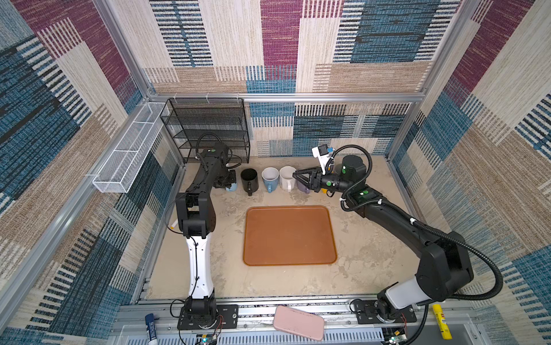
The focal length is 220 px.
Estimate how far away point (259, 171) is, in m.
1.049
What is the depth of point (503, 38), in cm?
63.2
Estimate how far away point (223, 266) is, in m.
0.864
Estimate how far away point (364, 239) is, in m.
0.927
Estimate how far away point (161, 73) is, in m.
0.887
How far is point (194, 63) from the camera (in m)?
0.858
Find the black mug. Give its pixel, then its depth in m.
(249, 178), 1.021 m
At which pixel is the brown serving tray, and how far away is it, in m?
(292, 235), 0.940 m
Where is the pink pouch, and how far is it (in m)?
(311, 326), 0.716 m
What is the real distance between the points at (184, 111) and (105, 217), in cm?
56.4
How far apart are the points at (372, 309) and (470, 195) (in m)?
0.520
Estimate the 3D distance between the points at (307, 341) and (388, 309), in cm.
27.9
